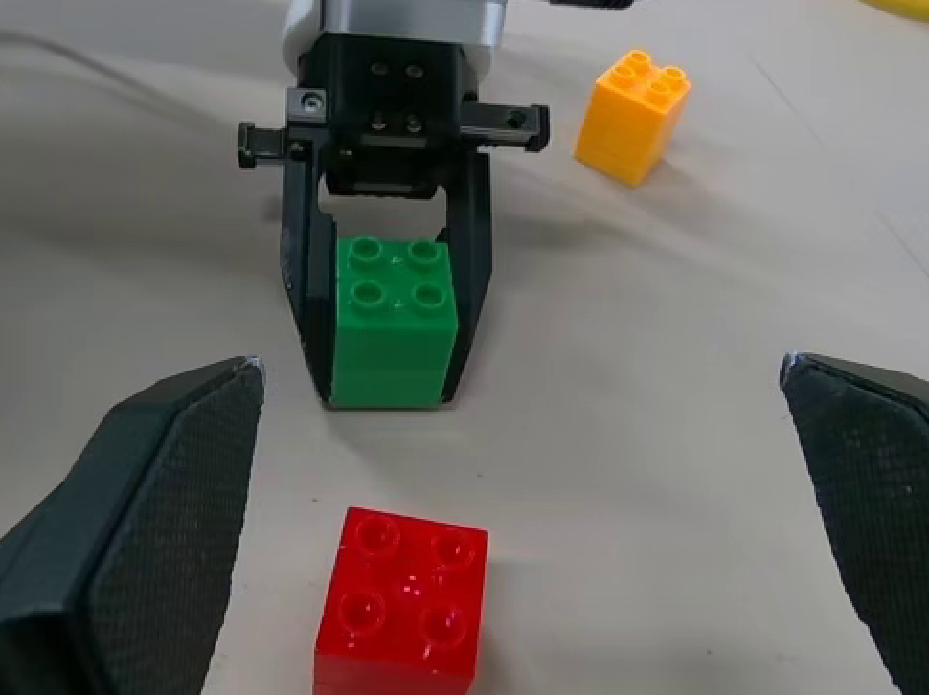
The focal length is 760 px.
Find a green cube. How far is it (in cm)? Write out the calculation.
Pixel: (395, 307)
Edge pixels: (392, 406), (398, 242)
Size in the image = √((398 − 392)² + (406 − 242)²) = 164 px
True size ≈ 4.6 cm
Distance = focal length × true size ÷ size in the image = 760 × 4.6 ÷ 164 = 21.3 cm
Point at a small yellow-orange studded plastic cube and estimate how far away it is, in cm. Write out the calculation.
Pixel: (638, 100)
Edge pixels: (605, 174), (653, 65)
Size in the image = √((653 − 605)² + (174 − 65)²) = 119 px
True size ≈ 4.6 cm
Distance = focal length × true size ÷ size in the image = 760 × 4.6 ÷ 119 = 29.4 cm
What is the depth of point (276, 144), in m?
0.230
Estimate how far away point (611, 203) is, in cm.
29.8
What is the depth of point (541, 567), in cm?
19.2
